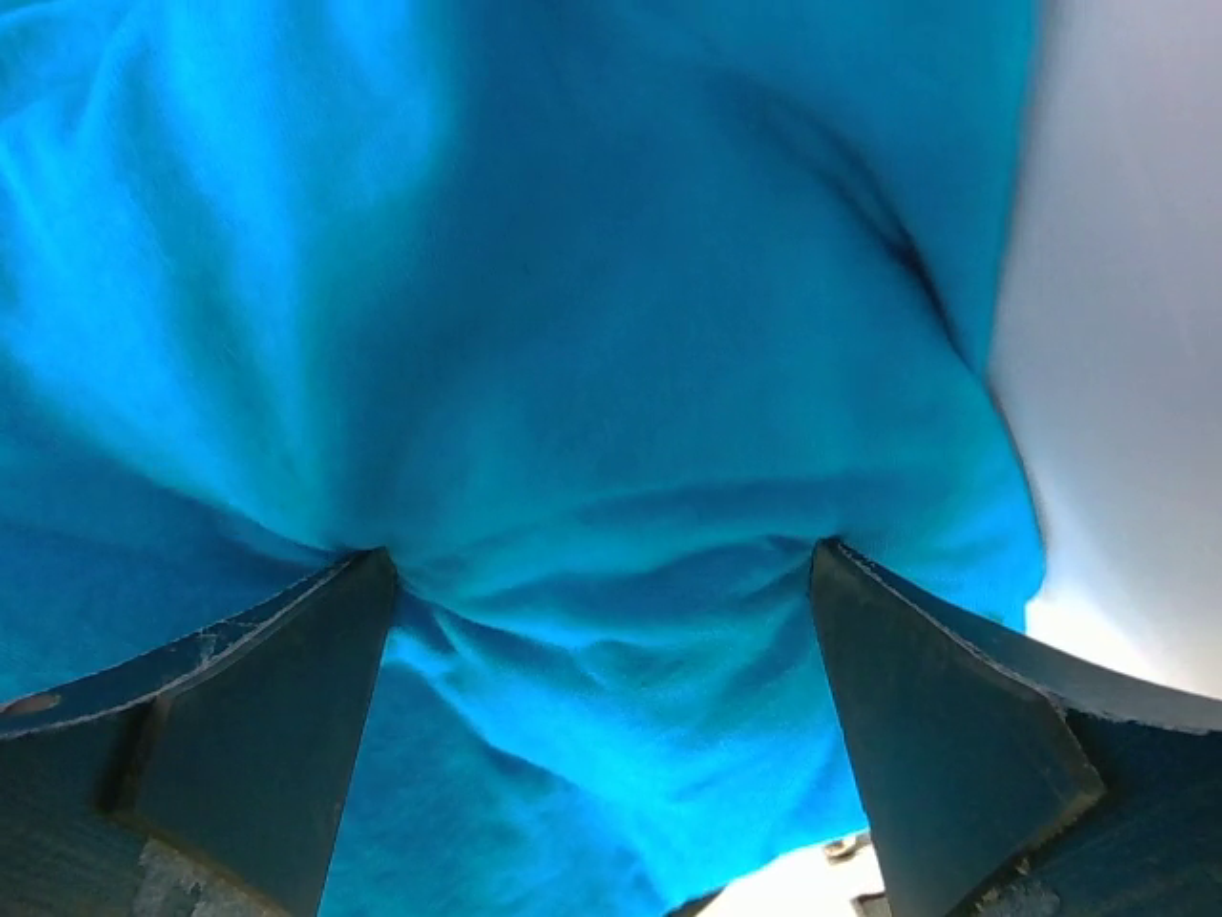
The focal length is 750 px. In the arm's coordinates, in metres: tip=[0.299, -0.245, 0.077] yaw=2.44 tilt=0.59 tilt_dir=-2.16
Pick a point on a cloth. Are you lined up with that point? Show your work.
Cloth: at (579, 304)
Spot straight below the gripper: (597, 564)
Gap right in the image ≈ -0.002 m
Gap up in the image ≈ 0.052 m
Image right, in the arm's axes = (cos(yaw), sin(yaw)) = (cos(2.44), sin(2.44)) = (-0.764, 0.645)
Image up, in the arm's axes = (-sin(yaw), cos(yaw)) = (-0.645, -0.764)
Move = gap right × image right + gap up × image up = -0.002 × (-0.764, 0.645) + 0.052 × (-0.645, -0.764) = (-0.032, -0.041) m
Goal = tip + move = (0.299, -0.245) + (-0.032, -0.041) = (0.267, -0.286) m
Length of the move = √((-0.032)² + (-0.041)²) = 0.052 m
Lined up (within 0.02 m)? 0.052 ≥ 0.02, so no
